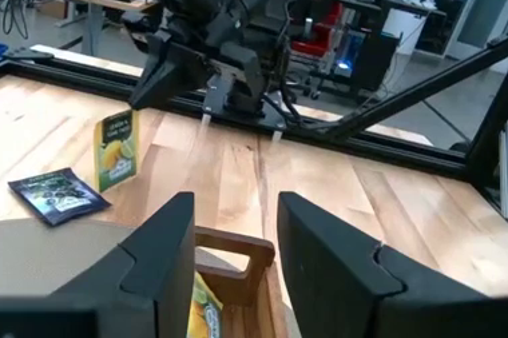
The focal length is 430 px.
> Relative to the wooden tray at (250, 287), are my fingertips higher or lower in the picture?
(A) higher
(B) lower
A
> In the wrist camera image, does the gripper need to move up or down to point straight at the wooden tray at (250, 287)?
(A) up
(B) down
B
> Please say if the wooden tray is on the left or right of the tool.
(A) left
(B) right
B
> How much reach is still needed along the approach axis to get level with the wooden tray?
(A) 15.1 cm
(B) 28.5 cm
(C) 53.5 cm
A
